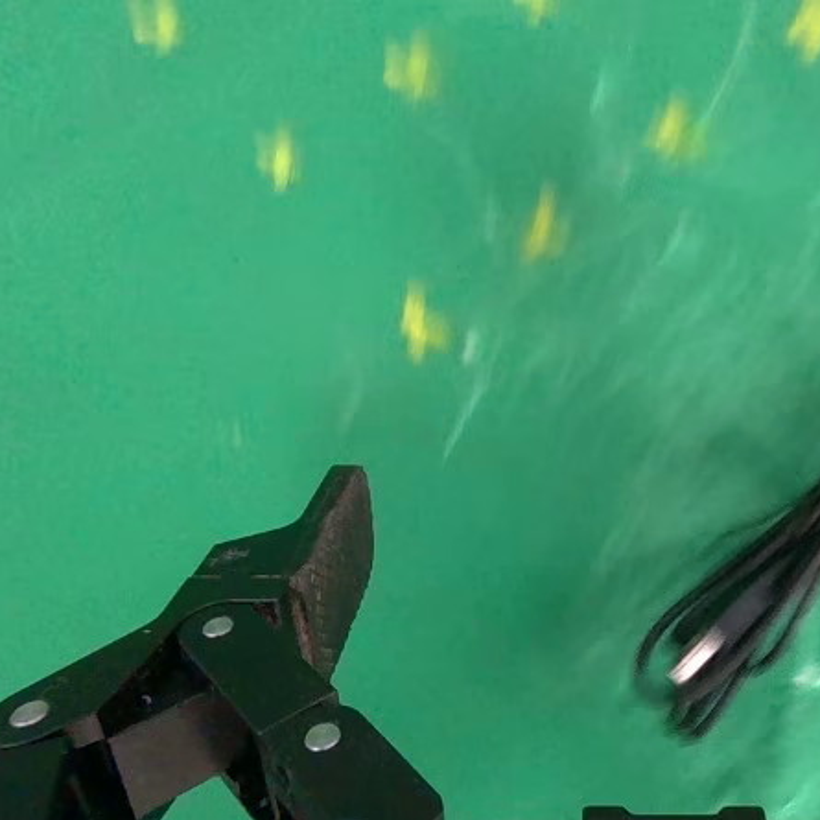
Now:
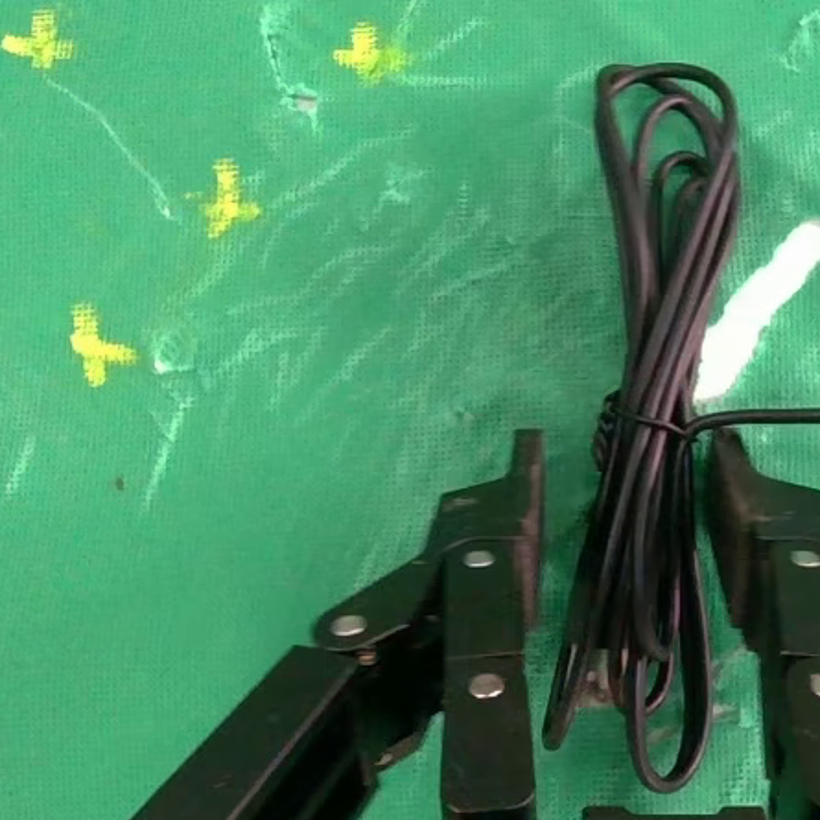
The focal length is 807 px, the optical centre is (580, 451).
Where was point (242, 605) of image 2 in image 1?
[518, 481]
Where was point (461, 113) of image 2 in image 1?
[770, 89]
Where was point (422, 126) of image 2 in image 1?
[734, 94]
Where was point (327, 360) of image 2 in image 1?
[618, 289]
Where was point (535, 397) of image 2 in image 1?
[789, 355]
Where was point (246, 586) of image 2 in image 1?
[523, 466]
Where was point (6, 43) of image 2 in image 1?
out of view
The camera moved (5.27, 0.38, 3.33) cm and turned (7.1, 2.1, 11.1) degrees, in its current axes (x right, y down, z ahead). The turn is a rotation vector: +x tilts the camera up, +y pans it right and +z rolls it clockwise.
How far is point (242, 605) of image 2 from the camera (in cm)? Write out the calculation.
Same point in image 1: (518, 481)
Lens distortion: small
With the camera's turn undone = (518, 481) rotated by (-7.1, -2.1, -11.1) degrees = (504, 596)
Parallax in x = 504 - 242 = 262 px
Pixels from centre = 504 - 580 = -76 px
Depth = (focal length * move right - pixels from centre * move ahead) / parallax = (807 * 5.27 - (-76) * 3.33) / 262 = (4252.89 - (-253.08)) / 262 = 4505.97 / 262 = 17.2 cm
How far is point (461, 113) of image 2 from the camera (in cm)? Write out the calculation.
Same point in image 1: (770, 89)
Lens distortion: small
With the camera's turn undone = (770, 89) rotated by (-7.1, -2.1, -11.1) degrees = (671, 180)
Parallax in x = 671 - 461 = 210 px
Pixels from centre = 671 - 580 = 91 px
Depth = (focal length * move right - pixels from centre * move ahead) / parallax = (807 * 5.27 - 91 * 3.33) / 210 = (4252.89 - 303.03) / 210 = 3949.86 / 210 = 18.8 cm
